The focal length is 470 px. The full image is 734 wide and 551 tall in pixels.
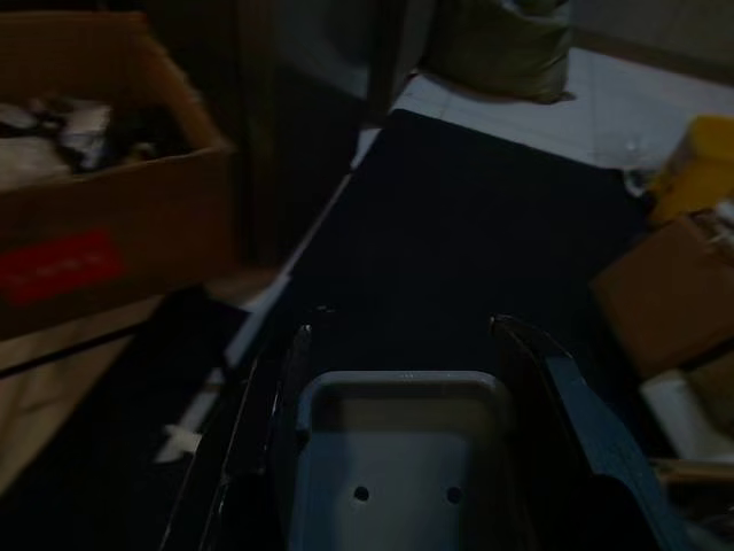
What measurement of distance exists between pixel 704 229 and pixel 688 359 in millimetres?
242

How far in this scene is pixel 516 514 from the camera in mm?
86

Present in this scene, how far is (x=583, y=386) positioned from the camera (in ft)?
0.256

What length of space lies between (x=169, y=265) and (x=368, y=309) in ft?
1.830

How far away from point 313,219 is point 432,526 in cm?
108.4

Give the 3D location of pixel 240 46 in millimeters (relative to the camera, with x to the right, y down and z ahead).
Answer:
(-188, -329, 686)

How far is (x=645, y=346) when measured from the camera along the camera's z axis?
89.7cm

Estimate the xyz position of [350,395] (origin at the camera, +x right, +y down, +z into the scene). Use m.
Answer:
(-0.004, 0.025, 0.096)

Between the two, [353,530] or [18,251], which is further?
[18,251]

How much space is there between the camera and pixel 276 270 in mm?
1052

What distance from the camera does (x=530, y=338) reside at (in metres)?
0.093

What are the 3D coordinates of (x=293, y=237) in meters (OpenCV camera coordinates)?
(-0.171, -0.078, 1.063)

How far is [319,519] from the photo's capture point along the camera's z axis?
88 mm

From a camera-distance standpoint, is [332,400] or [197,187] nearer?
[332,400]

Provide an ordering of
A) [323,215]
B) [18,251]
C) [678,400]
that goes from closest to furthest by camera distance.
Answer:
[18,251] < [678,400] < [323,215]

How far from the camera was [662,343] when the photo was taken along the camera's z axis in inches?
34.34

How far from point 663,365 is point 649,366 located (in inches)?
0.96

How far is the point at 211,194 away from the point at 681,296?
2.753ft

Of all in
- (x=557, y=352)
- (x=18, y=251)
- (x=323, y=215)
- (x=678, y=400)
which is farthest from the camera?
(x=323, y=215)

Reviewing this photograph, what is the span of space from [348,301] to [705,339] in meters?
0.662

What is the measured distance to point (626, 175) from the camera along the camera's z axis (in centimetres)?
141.3

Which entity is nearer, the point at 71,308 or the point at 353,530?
the point at 353,530

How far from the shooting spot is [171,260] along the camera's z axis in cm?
49.0
